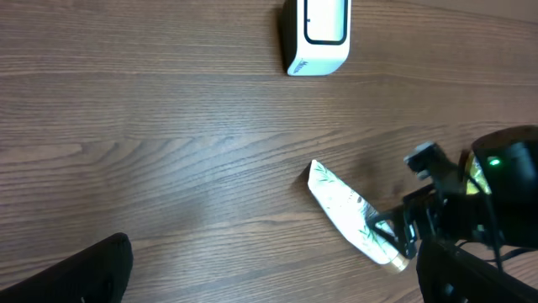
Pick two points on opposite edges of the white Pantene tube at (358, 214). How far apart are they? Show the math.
True size ≈ 6.1 cm
Edges: (339, 230), (370, 205)
Size in the image = √((370 − 339)² + (230 − 205)²) = 40 px
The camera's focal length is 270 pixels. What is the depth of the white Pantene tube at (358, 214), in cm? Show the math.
Depth = focal length × true size ÷ size in the image = 270 × 6.1 ÷ 40 = 41.2 cm
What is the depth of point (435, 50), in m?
0.567
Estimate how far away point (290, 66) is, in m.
0.406
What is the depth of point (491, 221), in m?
0.289
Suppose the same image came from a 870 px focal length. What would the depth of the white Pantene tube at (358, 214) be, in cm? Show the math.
Depth = focal length × true size ÷ size in the image = 870 × 6.1 ÷ 40 = 132.7 cm
